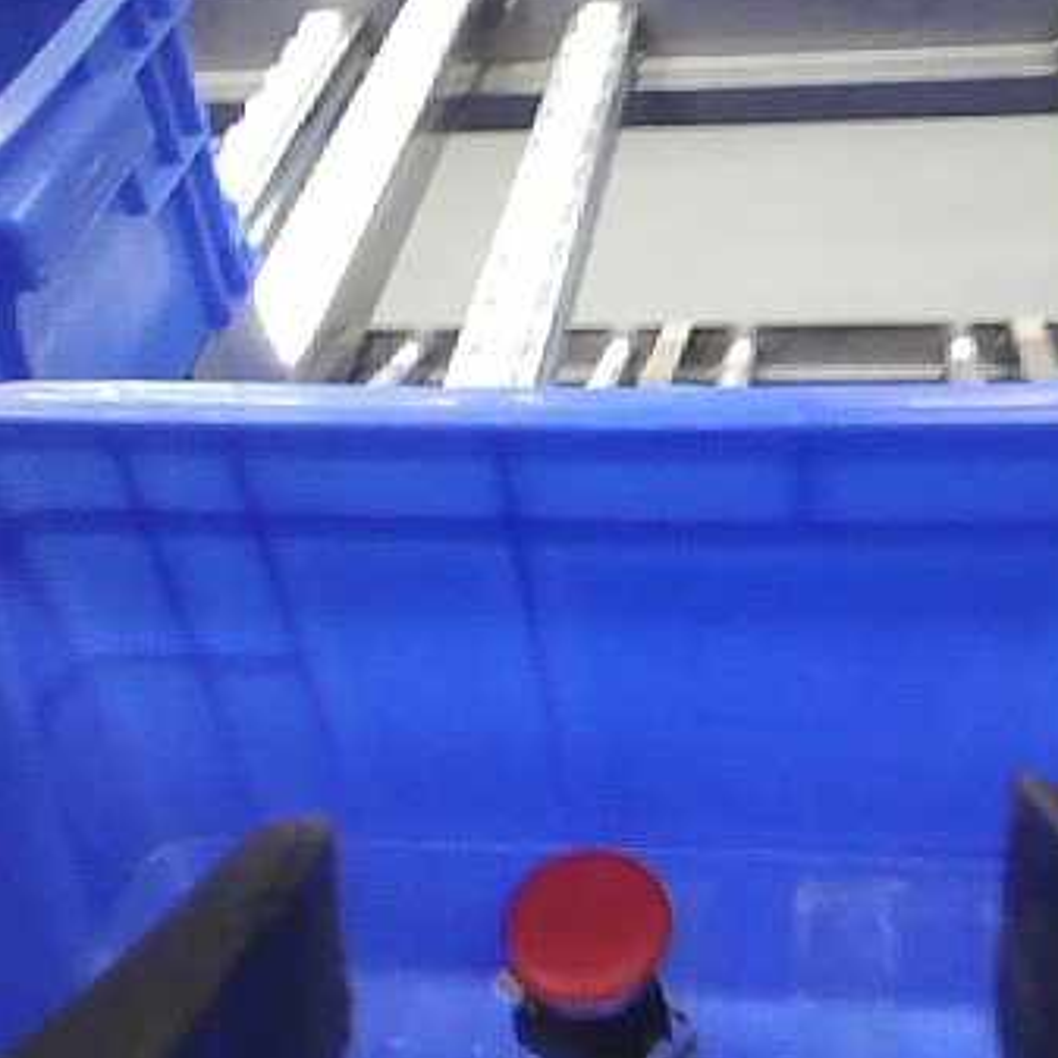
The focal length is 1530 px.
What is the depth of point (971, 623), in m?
0.360
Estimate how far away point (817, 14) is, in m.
0.898
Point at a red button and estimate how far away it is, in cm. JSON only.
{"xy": [588, 930], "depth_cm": 33.3}
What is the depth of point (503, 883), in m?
0.427
